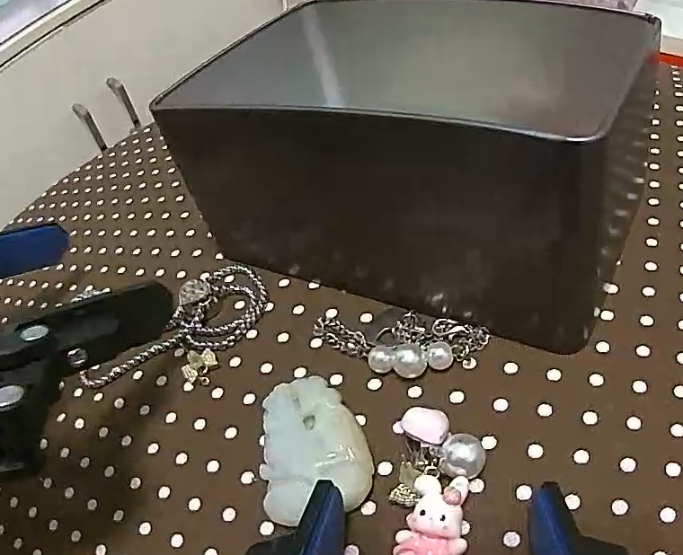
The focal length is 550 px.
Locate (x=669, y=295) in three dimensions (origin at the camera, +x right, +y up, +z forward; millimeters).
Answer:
(98, -3, 148)

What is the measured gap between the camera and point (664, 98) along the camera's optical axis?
0.749 feet

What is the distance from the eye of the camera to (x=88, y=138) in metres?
0.744

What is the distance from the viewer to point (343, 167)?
141mm

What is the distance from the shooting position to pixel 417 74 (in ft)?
0.452

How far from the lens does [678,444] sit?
11.5 cm

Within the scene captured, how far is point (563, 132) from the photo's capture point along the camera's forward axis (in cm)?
10.3

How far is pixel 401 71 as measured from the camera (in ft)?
0.465

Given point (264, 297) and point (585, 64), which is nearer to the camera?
point (585, 64)

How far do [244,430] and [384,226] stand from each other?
0.226 feet

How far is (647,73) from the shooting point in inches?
5.13

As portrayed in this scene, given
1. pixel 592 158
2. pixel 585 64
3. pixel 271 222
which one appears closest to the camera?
pixel 592 158

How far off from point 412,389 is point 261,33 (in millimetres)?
150

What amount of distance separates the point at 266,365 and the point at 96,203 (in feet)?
0.569

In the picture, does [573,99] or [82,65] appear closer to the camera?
[573,99]

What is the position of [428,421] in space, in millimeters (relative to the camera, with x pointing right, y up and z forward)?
(21, -36, 134)

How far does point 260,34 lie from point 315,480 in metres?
0.167

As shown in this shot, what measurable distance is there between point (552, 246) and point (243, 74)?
0.365 feet

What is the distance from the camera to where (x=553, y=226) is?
4.57 inches

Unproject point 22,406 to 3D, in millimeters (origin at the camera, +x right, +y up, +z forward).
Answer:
(-66, -23, 98)

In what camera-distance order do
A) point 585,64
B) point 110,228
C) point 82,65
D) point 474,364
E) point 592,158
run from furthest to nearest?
1. point 82,65
2. point 110,228
3. point 474,364
4. point 585,64
5. point 592,158
